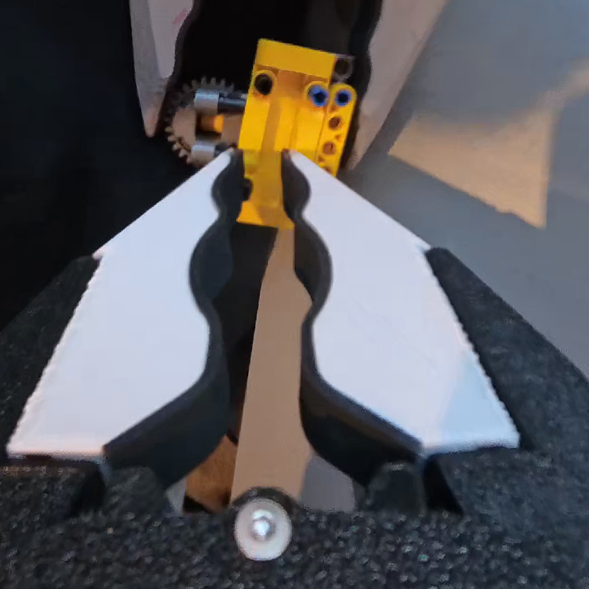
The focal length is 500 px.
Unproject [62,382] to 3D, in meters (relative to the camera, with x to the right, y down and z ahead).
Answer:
(-0.033, 0.011, 0.072)

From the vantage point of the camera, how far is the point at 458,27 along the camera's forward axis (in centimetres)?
16.8

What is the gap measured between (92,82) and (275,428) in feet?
0.51

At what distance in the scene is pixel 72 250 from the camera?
0.16 m

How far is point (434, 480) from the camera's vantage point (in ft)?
0.22

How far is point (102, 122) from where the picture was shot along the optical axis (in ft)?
0.50

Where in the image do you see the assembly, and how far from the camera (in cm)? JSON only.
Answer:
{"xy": [291, 113], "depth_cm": 14.5}

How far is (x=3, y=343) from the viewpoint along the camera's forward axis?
0.252 feet

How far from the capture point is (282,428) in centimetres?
22.4

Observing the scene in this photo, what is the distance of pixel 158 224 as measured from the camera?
0.330 ft

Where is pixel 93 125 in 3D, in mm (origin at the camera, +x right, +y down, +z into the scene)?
(-65, -55, 151)

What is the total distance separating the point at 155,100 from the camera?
14.2cm

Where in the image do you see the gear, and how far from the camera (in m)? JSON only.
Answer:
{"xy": [180, 126], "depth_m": 0.150}
